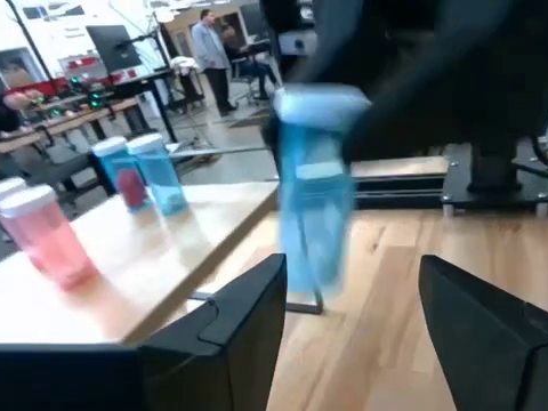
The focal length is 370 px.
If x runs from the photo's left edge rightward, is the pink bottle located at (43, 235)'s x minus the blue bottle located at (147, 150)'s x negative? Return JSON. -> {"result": "yes"}
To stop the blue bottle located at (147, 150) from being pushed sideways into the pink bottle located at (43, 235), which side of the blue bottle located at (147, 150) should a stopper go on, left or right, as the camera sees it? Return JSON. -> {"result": "left"}
